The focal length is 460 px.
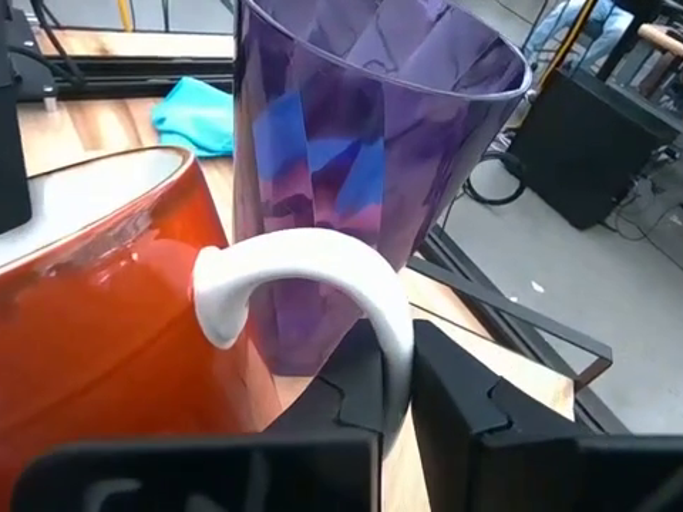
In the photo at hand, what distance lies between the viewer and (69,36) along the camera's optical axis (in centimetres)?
65.6

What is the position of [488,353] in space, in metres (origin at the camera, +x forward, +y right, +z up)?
(0.266, 0.086, -0.057)

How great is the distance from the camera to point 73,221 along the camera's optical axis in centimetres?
13.4

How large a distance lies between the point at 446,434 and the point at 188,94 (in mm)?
611

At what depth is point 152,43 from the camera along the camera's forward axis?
704 millimetres

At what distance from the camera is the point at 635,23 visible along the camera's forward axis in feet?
7.806

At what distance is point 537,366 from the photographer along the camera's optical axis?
267 mm

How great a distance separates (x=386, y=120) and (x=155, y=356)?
74mm

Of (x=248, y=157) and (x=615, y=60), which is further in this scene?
(x=615, y=60)

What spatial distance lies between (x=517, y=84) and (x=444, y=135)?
1.39 inches

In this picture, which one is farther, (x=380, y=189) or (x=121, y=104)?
(x=121, y=104)

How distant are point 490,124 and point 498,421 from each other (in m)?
0.085

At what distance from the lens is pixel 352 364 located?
79 mm

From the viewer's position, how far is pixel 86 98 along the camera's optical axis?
22.64 inches

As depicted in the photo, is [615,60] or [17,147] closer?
[17,147]

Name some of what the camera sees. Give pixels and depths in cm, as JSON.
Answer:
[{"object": "white handle", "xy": [318, 252], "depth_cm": 9.0}]

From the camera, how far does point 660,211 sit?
8.760 feet

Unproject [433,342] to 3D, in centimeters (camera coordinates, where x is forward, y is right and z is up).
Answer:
(9.1, 1.8, -1.7)
